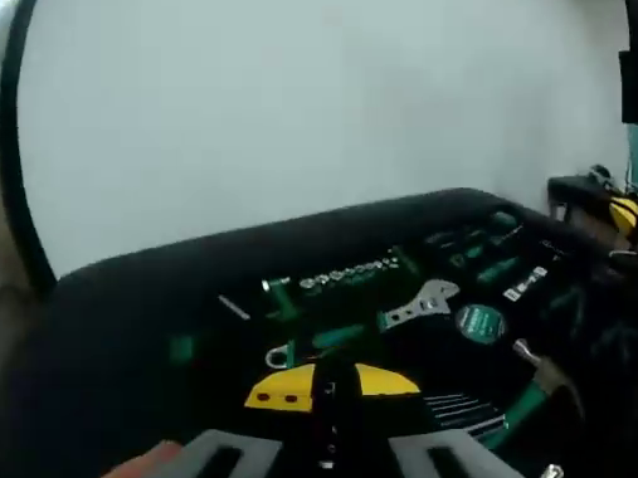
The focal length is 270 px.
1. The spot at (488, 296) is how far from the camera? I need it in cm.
23.5cm
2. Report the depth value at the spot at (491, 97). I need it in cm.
64.1cm
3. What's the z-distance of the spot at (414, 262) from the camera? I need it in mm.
313mm
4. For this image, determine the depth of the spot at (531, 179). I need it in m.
0.869m
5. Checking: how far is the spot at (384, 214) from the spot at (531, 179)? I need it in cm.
89.3cm
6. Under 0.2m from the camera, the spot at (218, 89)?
No
